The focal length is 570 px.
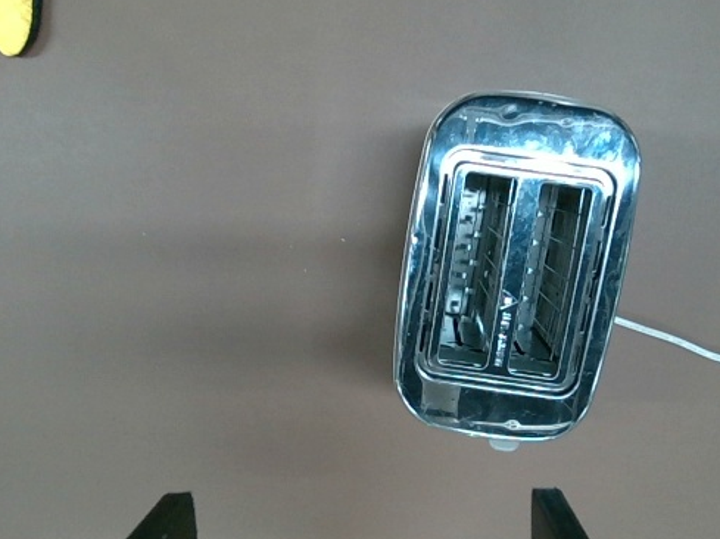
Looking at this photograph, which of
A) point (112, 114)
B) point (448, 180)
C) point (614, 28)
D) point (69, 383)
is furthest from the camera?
point (69, 383)

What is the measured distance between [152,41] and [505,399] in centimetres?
47.6

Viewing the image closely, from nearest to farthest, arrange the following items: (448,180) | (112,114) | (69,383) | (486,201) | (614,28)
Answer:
(448,180)
(486,201)
(614,28)
(112,114)
(69,383)

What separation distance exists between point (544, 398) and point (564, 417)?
0.073 ft

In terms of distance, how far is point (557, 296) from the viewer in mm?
443

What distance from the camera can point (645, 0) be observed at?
51.8cm

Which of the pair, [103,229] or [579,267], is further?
[103,229]

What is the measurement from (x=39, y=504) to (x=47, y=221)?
0.331 m

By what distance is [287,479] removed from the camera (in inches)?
24.91

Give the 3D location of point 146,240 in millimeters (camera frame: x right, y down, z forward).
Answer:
(-221, -29, 611)

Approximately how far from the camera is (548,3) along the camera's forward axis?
52.9cm

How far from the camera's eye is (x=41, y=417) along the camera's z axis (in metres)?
0.655

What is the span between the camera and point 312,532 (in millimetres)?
639

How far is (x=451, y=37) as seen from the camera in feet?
1.787

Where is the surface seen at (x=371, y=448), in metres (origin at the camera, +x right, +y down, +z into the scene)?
(0.013, 0.196, 0.616)

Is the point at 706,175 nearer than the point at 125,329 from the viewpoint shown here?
Yes

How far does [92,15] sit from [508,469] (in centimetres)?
62.9

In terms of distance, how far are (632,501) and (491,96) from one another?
0.473m

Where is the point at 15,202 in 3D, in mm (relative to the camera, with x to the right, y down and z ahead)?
(-359, -69, 621)

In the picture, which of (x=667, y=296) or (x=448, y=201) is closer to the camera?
(x=448, y=201)

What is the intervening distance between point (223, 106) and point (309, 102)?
0.087 meters

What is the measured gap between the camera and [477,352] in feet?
1.403

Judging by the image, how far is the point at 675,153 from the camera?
1.749 feet
